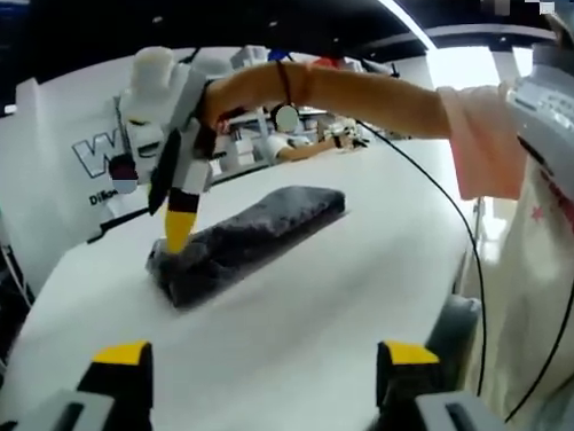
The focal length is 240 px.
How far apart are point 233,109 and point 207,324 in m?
0.235

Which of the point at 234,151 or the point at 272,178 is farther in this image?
the point at 234,151

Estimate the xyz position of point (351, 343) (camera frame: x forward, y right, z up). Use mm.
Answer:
(167, 52, -100)

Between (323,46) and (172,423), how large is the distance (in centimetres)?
512.7

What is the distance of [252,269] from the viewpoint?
12.69 inches

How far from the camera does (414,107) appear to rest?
0.814 feet

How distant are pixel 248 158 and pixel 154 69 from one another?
2689mm

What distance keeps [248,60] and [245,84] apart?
3073 millimetres

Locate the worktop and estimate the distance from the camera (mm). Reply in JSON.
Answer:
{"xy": [293, 327], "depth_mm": 202}

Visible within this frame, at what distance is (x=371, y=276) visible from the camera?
24.7 centimetres

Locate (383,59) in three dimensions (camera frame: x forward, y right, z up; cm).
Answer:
(455.9, 231.7, 378.7)

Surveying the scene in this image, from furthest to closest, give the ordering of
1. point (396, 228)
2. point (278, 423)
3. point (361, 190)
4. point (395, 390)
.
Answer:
point (361, 190) > point (396, 228) > point (278, 423) > point (395, 390)

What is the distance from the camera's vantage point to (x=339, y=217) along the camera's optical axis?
447 millimetres

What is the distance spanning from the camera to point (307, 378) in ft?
0.469

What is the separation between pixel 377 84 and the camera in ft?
0.801

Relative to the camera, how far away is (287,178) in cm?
94.2

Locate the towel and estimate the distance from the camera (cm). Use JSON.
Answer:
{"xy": [248, 241], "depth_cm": 32.1}

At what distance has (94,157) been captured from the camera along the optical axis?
1.983m

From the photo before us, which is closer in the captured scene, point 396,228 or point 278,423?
point 278,423

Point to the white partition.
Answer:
(64, 178)
